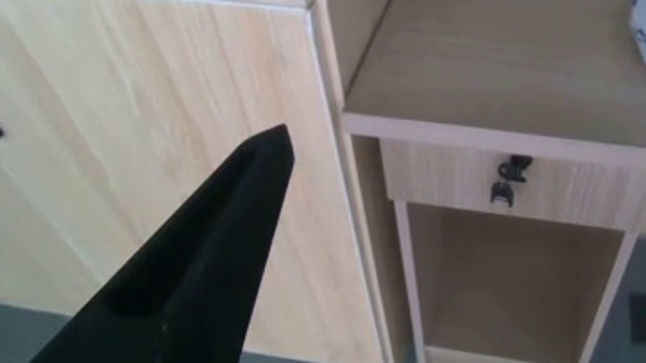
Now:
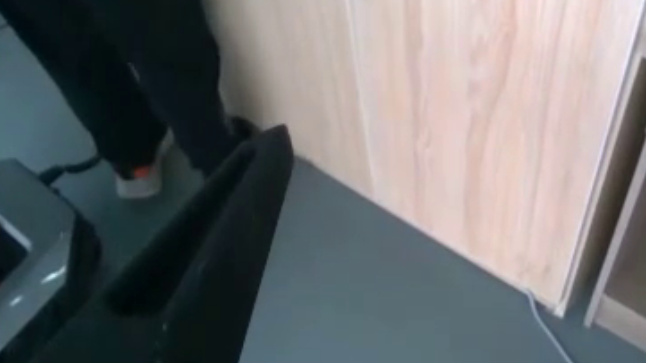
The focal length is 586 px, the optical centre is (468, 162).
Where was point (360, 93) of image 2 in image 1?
[65, 236]
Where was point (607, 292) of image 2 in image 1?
[428, 343]
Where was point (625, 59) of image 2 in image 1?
[332, 140]
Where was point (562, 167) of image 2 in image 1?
[322, 253]
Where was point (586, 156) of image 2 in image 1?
[340, 238]
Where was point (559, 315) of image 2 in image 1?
out of view
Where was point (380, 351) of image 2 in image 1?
out of view
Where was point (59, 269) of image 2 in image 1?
out of view
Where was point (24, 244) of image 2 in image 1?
out of view
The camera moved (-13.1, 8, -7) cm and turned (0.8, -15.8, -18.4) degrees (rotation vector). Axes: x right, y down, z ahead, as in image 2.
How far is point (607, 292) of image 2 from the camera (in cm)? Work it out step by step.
Match in image 1: (428, 343)
Lens distortion: small
Corrected for the turn = (428, 343) rotated by (-0.8, 15.8, 18.4) degrees = (531, 357)
Shift in x = 531 - 607 = -76 px
Pixels from centre = 531 - 468 = 63 px
Depth = (focal length * move right - pixels from centre * move ahead) / shift = (586 * (-13.1) - 63 * (-7)) / (-76) = (-7676.6 - (-441)) / (-76) = -7235.6 / (-76) = 95.2 cm
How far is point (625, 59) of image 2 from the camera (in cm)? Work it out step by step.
Match in image 1: (332, 140)
Lens distortion: small
Corrected for the turn = (332, 140) rotated by (-0.8, 15.8, 18.4) degrees = (506, 133)
Shift in x = 506 - 625 = -119 px
Pixels from centre = 506 - 468 = 38 px
Depth = (focal length * move right - pixels from centre * move ahead) / shift = (586 * (-13.1) - 38 * (-7)) / (-119) = (-7676.6 - (-266)) / (-119) = -7410.6 / (-119) = 62.3 cm
